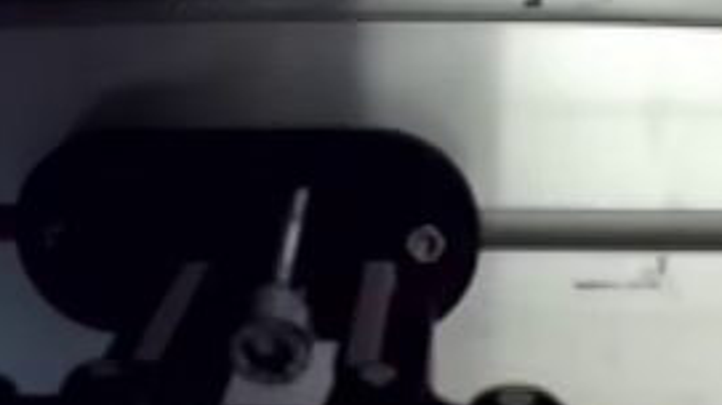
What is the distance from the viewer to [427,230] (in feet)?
0.68

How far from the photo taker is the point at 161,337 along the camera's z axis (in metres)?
0.15

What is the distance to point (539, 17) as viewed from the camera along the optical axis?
0.21m

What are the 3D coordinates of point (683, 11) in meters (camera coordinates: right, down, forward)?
(0.068, -0.041, 0.206)

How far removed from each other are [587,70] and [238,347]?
0.305ft

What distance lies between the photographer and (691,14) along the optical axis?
0.21 m

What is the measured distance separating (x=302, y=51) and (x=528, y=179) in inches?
2.17

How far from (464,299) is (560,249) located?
0.079 feet

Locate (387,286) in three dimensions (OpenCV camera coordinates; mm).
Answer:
(4, 14, 168)

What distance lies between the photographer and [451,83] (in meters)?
0.21

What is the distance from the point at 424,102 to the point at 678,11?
5.7 cm

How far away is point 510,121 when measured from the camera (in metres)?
0.21

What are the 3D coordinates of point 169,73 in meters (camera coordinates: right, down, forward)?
(-0.042, -0.028, 0.219)

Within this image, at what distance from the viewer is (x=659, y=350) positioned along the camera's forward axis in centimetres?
22.4

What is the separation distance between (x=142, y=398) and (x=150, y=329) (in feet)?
0.08

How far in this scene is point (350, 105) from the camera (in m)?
0.22

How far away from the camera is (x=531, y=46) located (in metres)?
0.21
